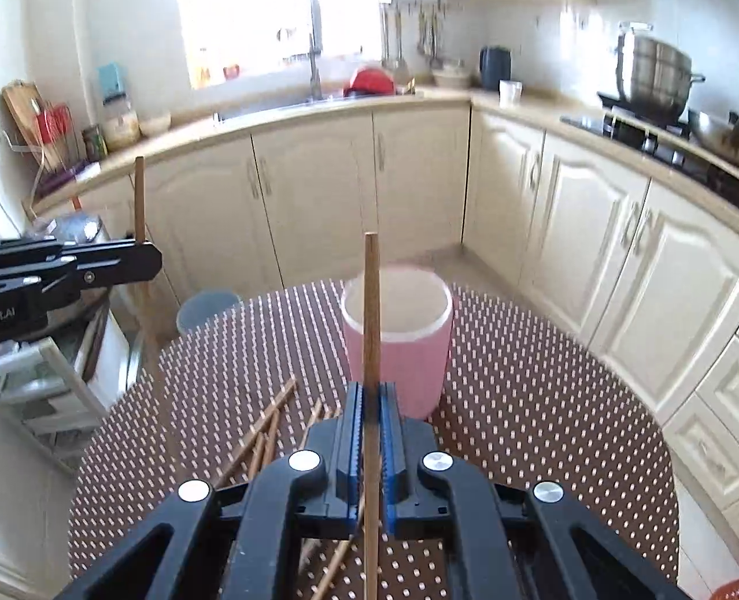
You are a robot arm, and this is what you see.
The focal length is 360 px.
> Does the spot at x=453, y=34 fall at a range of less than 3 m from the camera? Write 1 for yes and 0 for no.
1
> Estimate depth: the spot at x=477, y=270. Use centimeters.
161.8
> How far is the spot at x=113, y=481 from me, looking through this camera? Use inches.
9.4
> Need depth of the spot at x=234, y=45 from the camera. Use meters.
1.292
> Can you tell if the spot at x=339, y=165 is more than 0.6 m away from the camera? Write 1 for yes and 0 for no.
1
